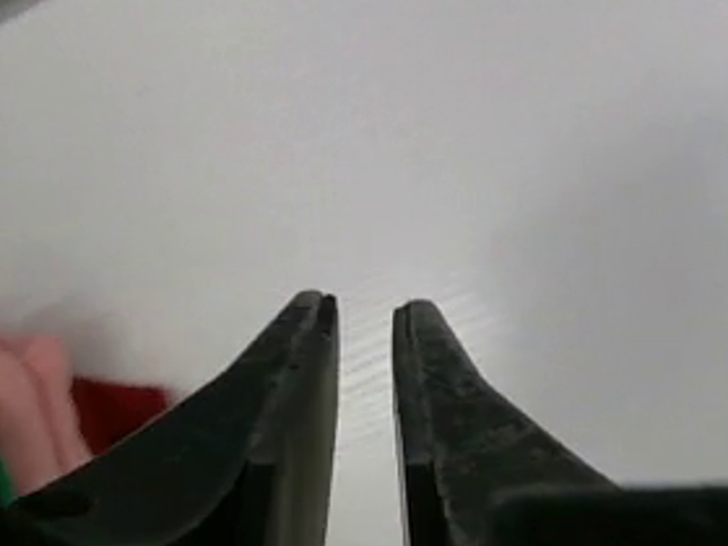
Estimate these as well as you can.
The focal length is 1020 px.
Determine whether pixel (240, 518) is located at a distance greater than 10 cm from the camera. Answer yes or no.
no
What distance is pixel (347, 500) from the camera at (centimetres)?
35.9
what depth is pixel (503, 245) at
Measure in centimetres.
34.7
